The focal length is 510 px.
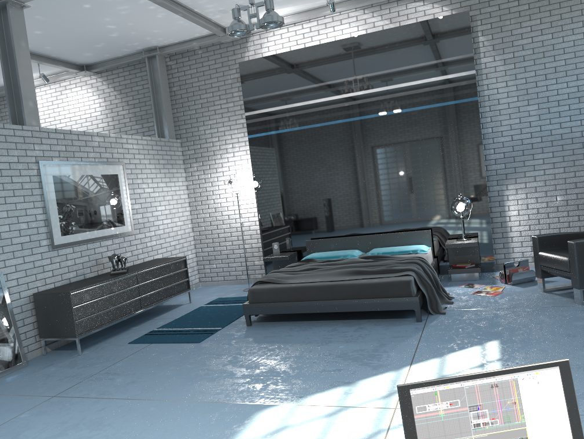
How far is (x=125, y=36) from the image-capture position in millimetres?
7606

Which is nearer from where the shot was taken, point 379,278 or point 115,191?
point 379,278

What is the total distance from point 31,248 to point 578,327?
17.8 feet

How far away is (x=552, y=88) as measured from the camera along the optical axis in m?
6.64

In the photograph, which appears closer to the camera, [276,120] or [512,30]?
[512,30]

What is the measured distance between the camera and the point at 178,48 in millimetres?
8174

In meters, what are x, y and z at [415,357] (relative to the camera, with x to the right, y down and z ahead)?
(0.99, 1.10, 4.09)

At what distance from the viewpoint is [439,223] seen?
23.4ft

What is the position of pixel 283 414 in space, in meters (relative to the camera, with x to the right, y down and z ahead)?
(-0.06, 1.27, 3.34)

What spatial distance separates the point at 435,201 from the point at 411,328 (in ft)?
9.00

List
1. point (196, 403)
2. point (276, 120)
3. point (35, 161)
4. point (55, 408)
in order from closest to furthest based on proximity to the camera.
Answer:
point (196, 403)
point (55, 408)
point (35, 161)
point (276, 120)

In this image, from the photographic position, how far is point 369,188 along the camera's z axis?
743 centimetres

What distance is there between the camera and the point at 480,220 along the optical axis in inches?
274

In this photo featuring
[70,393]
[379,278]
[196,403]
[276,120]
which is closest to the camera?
[196,403]

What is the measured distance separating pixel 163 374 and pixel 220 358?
52 centimetres

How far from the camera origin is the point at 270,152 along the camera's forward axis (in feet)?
26.0

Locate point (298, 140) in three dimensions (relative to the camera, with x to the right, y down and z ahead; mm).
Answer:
(92, -1191, 7736)

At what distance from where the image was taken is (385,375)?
3.79 metres

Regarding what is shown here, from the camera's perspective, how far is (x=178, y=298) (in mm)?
7898

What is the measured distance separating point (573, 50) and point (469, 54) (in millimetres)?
1259

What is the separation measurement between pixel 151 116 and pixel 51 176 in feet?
10.3

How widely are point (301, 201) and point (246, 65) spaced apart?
226 cm

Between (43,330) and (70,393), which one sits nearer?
(70,393)
